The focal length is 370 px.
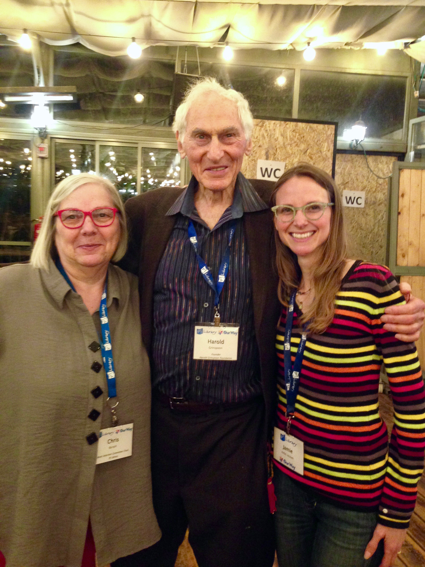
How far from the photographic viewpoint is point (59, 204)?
1.44 m

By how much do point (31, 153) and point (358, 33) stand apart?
4.46m

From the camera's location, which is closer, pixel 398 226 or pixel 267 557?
pixel 267 557

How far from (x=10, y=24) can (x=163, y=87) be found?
1.98 meters

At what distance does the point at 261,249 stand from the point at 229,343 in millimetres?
409

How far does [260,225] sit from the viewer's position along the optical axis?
158 centimetres

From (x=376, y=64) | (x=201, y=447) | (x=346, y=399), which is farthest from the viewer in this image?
(x=376, y=64)

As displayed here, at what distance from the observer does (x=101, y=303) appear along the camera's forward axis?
1452 millimetres

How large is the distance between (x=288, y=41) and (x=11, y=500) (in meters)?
4.91

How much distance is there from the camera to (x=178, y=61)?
511cm

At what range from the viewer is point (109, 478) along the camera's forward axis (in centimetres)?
135

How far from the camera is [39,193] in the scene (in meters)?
5.32

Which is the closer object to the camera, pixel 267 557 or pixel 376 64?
pixel 267 557

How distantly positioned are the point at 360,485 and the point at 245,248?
0.93 meters

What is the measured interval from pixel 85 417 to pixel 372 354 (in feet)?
3.24

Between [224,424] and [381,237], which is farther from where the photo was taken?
[381,237]

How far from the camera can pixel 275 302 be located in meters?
1.46

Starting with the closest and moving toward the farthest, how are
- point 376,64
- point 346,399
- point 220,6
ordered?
point 346,399, point 220,6, point 376,64

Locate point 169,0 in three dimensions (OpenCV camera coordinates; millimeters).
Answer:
(-424, -2799, 3686)

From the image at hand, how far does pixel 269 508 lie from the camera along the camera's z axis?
56.9 inches

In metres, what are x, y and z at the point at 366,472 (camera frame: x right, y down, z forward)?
(0.50, 0.61, 1.20)

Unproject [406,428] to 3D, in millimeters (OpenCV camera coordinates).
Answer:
(610, 455, 1168)

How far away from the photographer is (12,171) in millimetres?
5324
